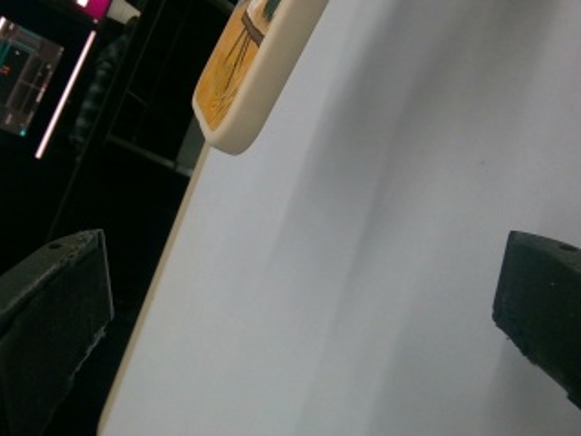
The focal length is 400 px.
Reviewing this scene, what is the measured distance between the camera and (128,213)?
1510mm

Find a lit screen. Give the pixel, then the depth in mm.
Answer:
(19, 77), 1466 mm

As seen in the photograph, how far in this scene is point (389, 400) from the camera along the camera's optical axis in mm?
161

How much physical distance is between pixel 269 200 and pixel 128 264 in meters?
1.41

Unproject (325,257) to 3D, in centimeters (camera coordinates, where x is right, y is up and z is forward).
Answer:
(1.9, -2.2, 22.3)

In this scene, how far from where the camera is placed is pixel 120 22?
5.313 feet

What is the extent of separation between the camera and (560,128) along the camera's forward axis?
146 mm

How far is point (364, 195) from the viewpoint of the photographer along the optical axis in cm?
21.5

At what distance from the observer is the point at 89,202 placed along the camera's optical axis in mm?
1440

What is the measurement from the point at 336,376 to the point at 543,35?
0.558 feet

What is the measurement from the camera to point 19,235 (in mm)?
1486

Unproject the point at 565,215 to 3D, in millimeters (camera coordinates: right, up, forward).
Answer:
(91, 1, 135)

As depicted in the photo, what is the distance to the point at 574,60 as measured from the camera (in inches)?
5.93

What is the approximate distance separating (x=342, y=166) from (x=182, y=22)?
2110 mm

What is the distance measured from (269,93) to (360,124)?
12.9 centimetres

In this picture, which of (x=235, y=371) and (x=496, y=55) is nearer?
(x=496, y=55)

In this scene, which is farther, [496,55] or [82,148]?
[82,148]
